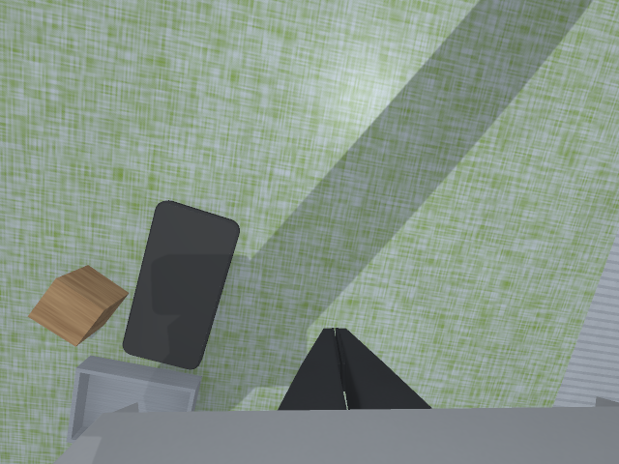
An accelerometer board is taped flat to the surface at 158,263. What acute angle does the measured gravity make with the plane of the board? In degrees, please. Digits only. 90
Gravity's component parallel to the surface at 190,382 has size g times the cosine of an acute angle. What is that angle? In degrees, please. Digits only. 0
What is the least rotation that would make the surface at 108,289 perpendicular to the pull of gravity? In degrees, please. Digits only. 90
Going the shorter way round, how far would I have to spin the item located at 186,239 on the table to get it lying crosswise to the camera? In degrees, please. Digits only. 72
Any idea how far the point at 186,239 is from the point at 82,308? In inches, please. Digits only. 3.5
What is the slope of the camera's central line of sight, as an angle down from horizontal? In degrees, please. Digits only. 79
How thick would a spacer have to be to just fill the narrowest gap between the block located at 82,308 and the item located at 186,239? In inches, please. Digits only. 0.3
